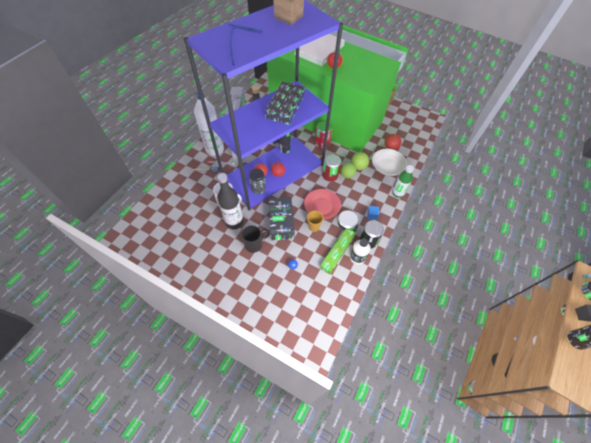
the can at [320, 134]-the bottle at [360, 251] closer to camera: The bottle
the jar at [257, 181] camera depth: 136 centimetres
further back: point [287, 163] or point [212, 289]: Point [287, 163]
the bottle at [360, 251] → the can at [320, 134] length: 62 centimetres
